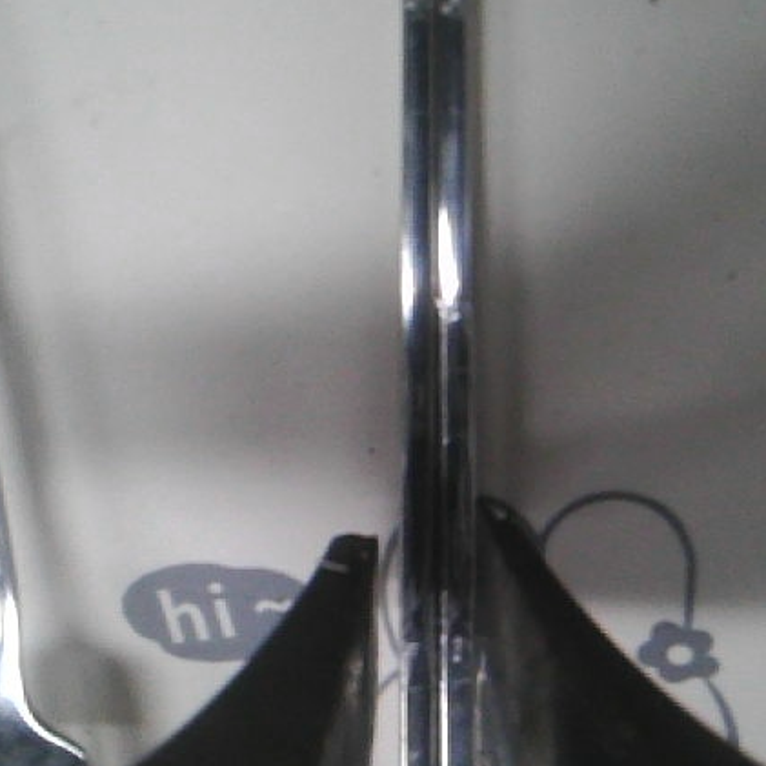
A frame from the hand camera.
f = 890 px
Which way is the fork from the gripper, left or right? Answer in JSON.
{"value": "left"}

Compute the depth of the fork in camera coordinates. In millimeters, please. A rough figure will do. Answer in JSON.
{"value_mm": 138}

From the wrist camera's point of view, how high or low is the fork relative to the gripper's aim, in millimeters? A rough figure will do. Answer in JSON. Count down as positive.
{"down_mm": 37}

